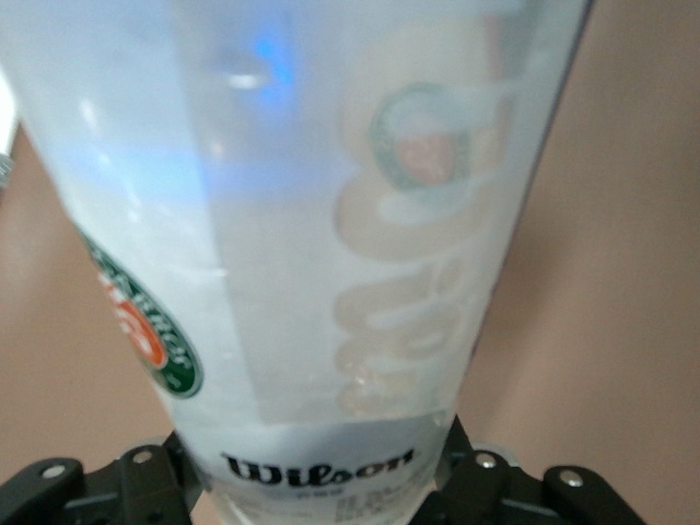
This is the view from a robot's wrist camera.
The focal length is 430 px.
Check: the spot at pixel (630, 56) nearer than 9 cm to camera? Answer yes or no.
no

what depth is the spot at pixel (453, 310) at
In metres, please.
0.098 m

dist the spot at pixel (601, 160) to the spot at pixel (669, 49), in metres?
0.064 m

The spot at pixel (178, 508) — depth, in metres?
0.084 m

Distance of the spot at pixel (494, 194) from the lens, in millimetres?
85 mm

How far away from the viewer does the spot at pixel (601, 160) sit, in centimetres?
23.0 cm

